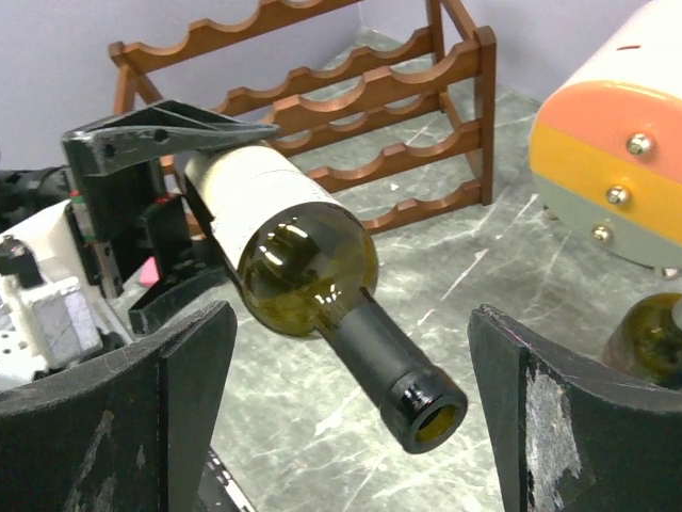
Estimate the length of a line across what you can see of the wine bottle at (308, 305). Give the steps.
Physical size ≈ 6.4 cm
Endpoints: (269, 329), (378, 263)
Size in pixels = √((378 − 269)² + (329 − 263)²) = 127 px
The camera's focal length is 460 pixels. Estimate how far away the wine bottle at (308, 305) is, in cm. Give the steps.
Distance = focal length × physical size / size in pixels = 460 × 6.4 / 127 = 23.2 cm
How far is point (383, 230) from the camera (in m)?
0.678
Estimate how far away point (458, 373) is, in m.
0.556
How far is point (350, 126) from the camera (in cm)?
77.7
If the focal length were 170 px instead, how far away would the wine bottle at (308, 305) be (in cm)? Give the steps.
Distance = focal length × physical size / size in pixels = 170 × 6.4 / 127 = 8.6 cm
